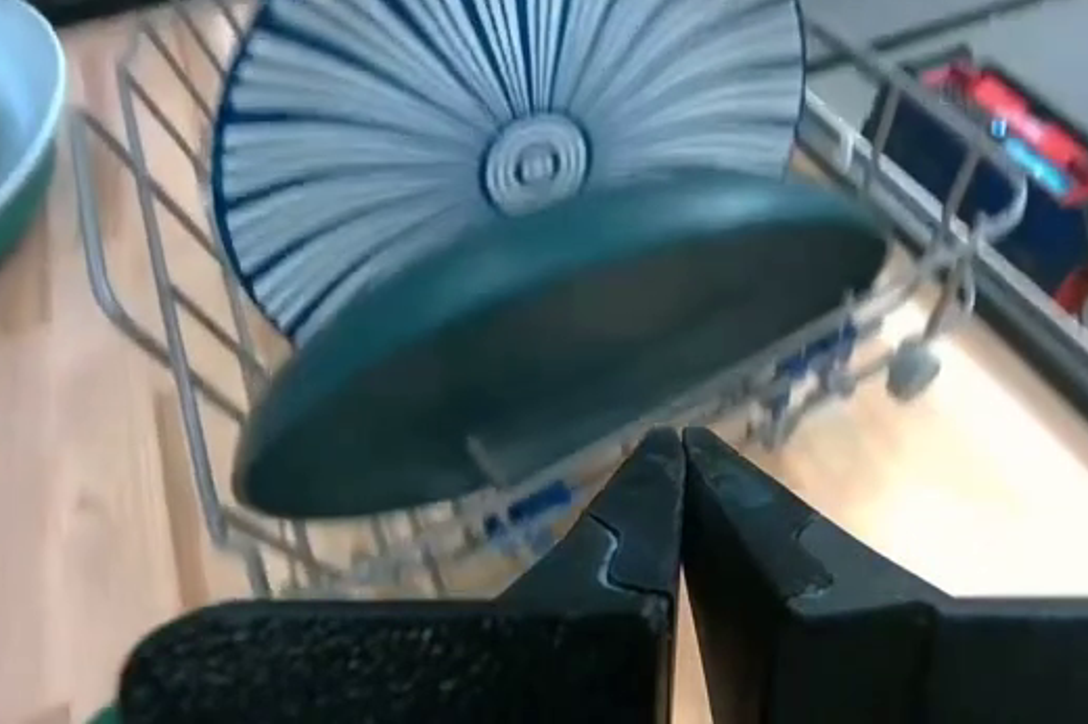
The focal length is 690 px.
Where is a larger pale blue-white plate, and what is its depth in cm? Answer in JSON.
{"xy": [450, 95], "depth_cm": 21.9}
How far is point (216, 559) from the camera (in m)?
0.292
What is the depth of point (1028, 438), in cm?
31.5
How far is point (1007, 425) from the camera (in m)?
0.319
